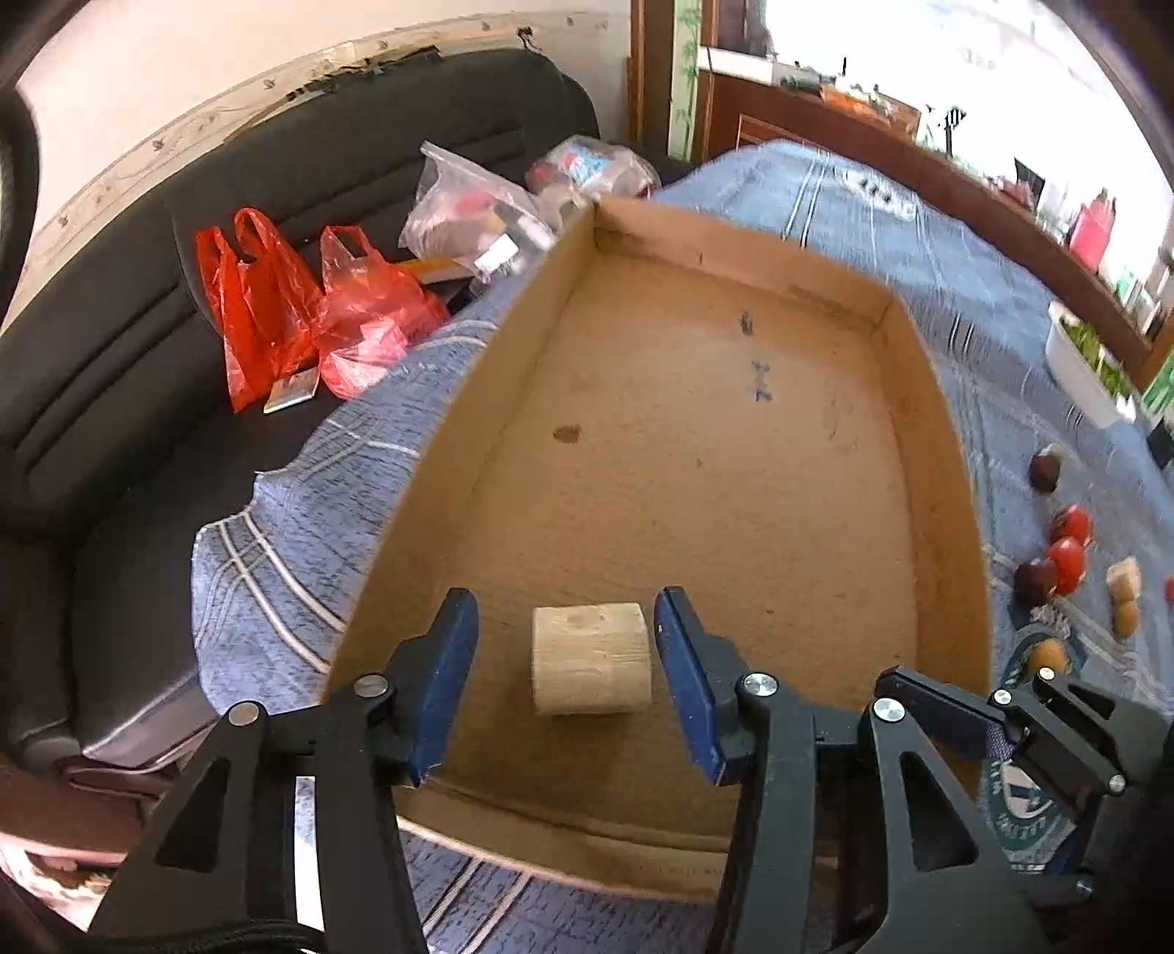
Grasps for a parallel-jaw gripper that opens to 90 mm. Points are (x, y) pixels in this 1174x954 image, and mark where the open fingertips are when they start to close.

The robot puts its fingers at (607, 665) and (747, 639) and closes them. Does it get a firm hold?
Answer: No

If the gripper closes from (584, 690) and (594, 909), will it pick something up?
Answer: No

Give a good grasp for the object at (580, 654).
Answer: [[499, 666], [672, 660]]

